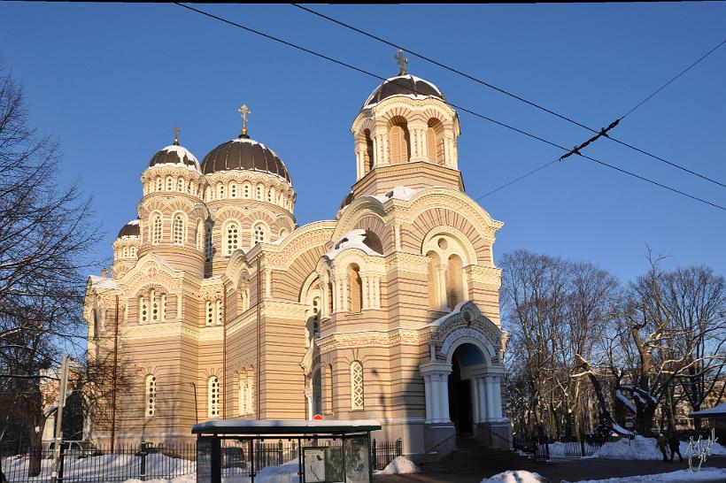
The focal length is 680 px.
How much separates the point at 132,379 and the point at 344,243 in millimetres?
14068

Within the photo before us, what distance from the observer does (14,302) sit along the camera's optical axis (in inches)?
571

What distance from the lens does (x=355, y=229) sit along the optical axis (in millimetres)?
28547

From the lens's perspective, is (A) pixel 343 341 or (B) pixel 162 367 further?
(B) pixel 162 367

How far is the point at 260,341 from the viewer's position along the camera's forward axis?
30.6 m

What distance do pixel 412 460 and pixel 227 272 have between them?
1547 centimetres

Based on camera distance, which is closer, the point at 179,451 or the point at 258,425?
the point at 258,425

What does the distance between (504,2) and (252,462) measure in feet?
37.7

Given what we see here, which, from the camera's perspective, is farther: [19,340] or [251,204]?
[251,204]

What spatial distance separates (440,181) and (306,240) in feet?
24.2

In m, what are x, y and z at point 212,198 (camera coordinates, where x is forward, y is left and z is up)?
(41.50, 9.15, 2.62)

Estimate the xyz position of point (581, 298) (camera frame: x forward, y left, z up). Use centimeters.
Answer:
(4188, -1342, -351)

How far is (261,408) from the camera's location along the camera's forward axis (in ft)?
98.1

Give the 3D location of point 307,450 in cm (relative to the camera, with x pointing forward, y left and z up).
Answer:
(1405, 114, -432)

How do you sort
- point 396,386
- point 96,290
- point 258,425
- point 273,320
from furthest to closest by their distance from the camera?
point 96,290
point 273,320
point 396,386
point 258,425

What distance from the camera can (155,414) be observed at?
110ft

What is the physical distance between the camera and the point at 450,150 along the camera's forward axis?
99.0 ft

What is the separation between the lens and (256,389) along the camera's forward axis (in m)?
30.5

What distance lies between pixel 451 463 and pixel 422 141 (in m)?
13.5

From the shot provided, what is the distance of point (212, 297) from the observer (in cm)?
3622

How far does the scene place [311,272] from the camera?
32.6 m

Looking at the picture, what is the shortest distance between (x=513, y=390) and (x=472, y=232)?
28783 mm

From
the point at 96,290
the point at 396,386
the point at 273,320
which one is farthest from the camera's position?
the point at 96,290
